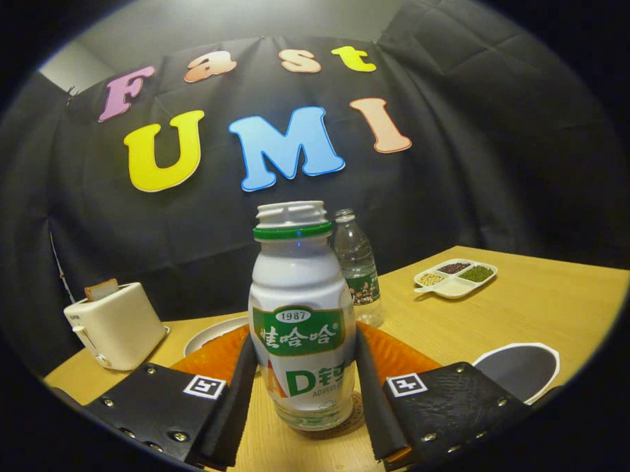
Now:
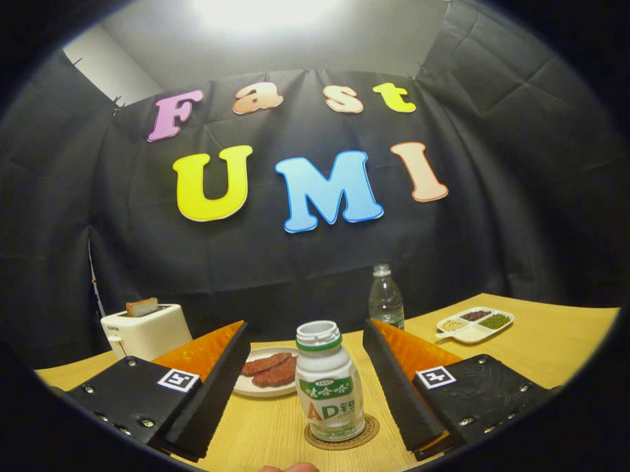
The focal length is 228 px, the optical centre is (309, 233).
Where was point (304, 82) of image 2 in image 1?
[260, 48]
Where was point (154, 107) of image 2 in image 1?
[105, 89]
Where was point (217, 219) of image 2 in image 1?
[171, 186]
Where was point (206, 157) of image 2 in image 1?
[156, 127]
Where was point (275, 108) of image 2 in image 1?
[228, 72]
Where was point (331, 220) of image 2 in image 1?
[290, 175]
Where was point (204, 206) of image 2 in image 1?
[156, 175]
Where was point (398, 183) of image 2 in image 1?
[359, 136]
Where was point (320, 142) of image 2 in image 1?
[276, 101]
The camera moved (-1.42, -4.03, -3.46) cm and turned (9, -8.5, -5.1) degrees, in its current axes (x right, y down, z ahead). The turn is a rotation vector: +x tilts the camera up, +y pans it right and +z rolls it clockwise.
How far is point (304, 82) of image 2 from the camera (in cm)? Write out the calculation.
Match in image 1: (260, 48)
Lens distortion: too large to triangulate
Depth ≈ 85.7 cm
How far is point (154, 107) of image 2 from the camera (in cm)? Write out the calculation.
Match in image 1: (105, 89)
Lens distortion: too large to triangulate
Depth ≈ 74.1 cm
